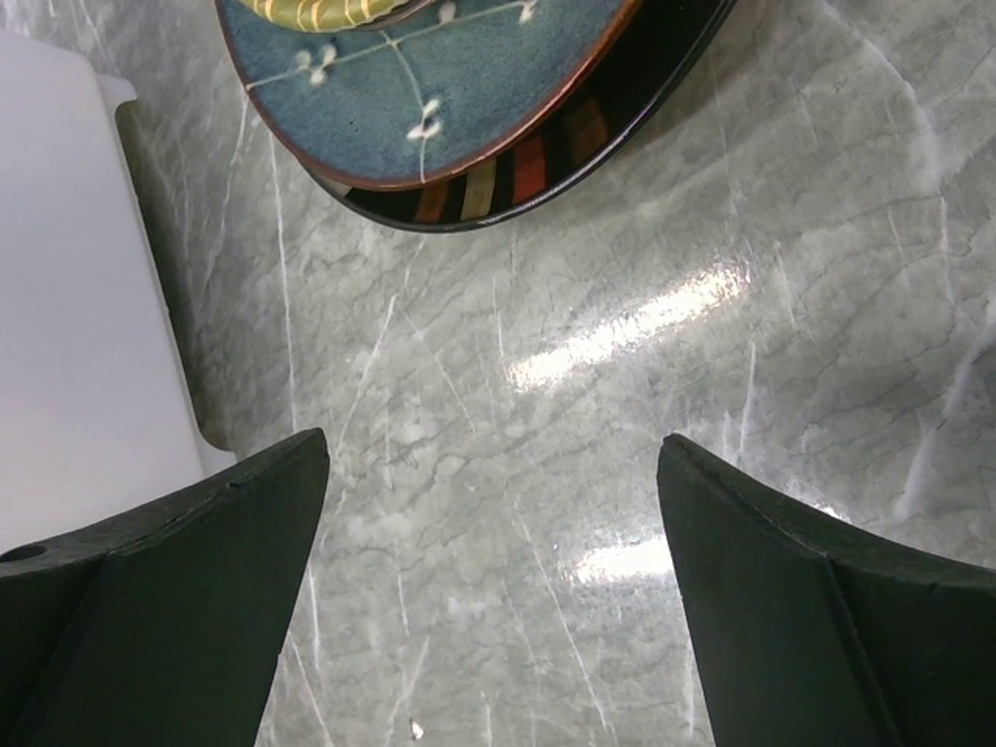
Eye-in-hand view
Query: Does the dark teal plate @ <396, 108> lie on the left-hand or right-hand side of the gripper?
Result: Should be left.
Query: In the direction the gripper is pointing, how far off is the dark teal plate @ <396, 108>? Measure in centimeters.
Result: About 11.1 centimeters along the axis.
